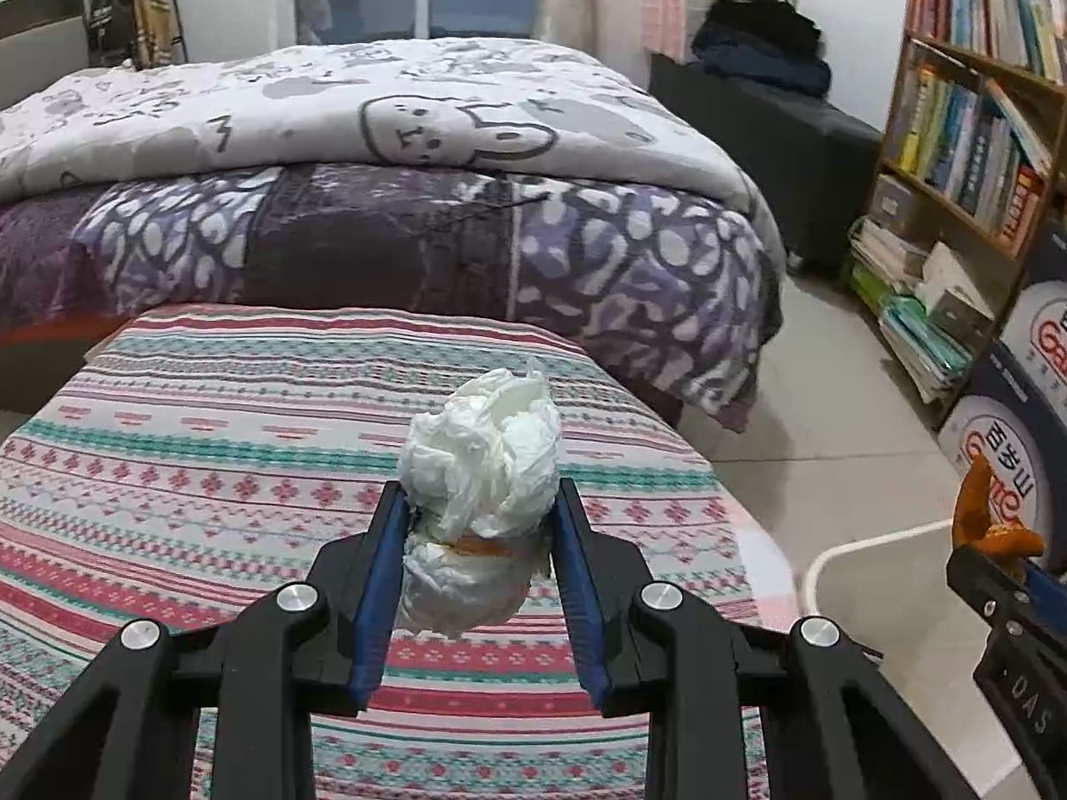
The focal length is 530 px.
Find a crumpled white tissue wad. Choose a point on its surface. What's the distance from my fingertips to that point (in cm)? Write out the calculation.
Where the fingertips would meet: pixel (479, 506), depth ~ 13.1 cm
Crumpled white tissue wad: pixel (483, 453), depth ~ 10.5 cm
Ahead = object depth - fingertip depth = 10.5 - 13.1 = -2.6 cm
Right of the fingertips ~ 0.1 cm
Down from the fingertips ~ -1.8 cm
Total distance = sqrt(ahead**2 + right**2 + down**2) = sqrt((-2.6)**2 + 0.1**2 + (-1.8)**2) = 3.2 cm
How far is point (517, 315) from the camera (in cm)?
50.4
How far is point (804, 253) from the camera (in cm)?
108.9
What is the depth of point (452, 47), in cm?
124.1
